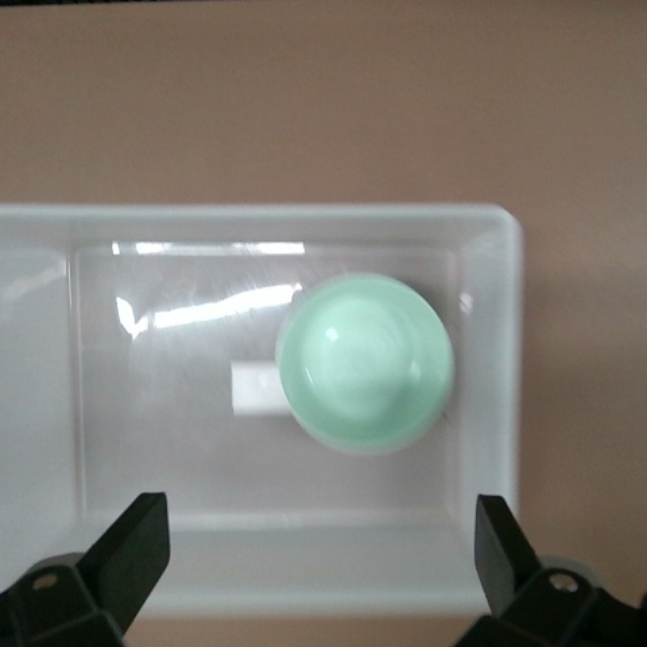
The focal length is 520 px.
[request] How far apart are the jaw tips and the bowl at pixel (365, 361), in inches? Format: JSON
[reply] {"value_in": 9.4}
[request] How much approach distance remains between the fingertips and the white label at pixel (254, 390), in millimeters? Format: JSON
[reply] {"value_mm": 237}
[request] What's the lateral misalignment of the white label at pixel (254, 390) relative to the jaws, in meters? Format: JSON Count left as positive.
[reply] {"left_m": 0.067}
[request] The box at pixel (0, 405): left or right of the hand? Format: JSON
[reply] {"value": "left"}
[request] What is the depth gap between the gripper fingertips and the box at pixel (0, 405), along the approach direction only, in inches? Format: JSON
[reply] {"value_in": 6.2}
